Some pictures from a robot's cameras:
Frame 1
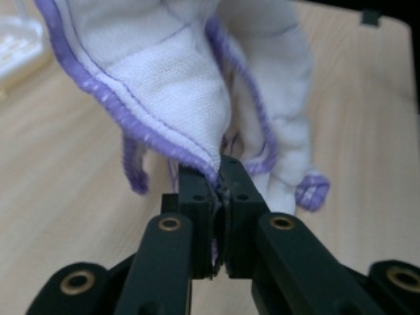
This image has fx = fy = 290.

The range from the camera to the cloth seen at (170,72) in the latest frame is 99 mm.
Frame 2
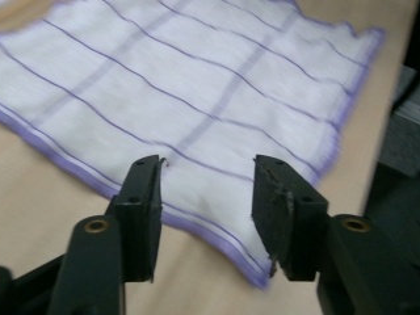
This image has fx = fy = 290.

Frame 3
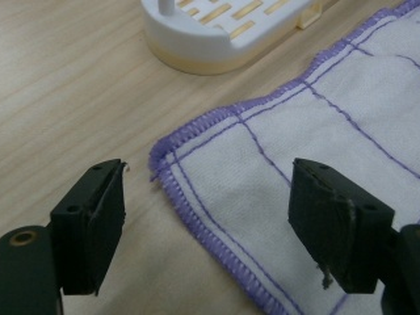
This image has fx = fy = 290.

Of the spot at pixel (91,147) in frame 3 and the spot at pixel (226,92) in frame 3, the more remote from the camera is the spot at pixel (226,92) in frame 3.
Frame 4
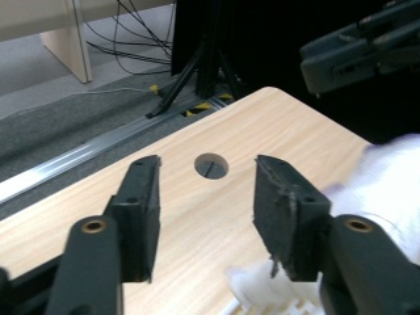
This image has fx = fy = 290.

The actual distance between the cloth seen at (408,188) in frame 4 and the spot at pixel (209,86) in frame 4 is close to 1398 mm.
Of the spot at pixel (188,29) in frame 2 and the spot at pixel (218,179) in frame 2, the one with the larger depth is the spot at pixel (188,29) in frame 2.
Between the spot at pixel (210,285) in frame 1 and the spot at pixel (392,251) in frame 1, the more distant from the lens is the spot at pixel (392,251) in frame 1.
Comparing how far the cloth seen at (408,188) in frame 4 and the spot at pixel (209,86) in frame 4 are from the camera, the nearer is the cloth seen at (408,188) in frame 4.
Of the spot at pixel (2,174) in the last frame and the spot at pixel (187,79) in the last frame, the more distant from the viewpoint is the spot at pixel (187,79) in the last frame.
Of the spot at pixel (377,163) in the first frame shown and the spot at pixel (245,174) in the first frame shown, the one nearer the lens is the spot at pixel (245,174) in the first frame shown.
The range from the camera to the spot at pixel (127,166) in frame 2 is 173 mm.
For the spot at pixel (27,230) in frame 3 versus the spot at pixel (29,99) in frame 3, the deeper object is the spot at pixel (29,99) in frame 3.
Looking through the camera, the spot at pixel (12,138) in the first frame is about 183 mm away.
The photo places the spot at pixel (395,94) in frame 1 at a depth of 269 mm.
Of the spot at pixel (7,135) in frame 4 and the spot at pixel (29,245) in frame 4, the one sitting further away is the spot at pixel (7,135) in frame 4.
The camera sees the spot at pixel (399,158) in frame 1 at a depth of 212 mm.
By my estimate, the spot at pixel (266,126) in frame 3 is 138 mm from the camera.
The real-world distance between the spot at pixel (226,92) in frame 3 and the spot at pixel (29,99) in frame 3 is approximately 98 mm.
